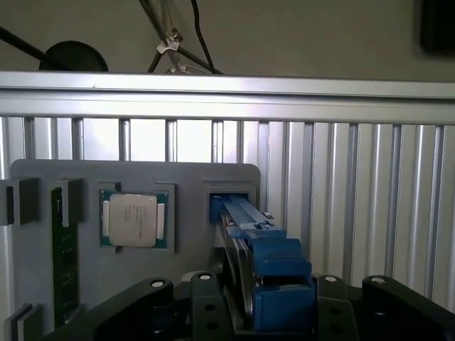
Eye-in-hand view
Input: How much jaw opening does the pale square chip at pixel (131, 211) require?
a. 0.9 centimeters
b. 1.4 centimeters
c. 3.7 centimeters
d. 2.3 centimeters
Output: c. 3.7 centimeters
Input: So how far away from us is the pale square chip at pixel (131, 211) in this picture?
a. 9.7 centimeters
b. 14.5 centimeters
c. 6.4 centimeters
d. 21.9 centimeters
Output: d. 21.9 centimeters
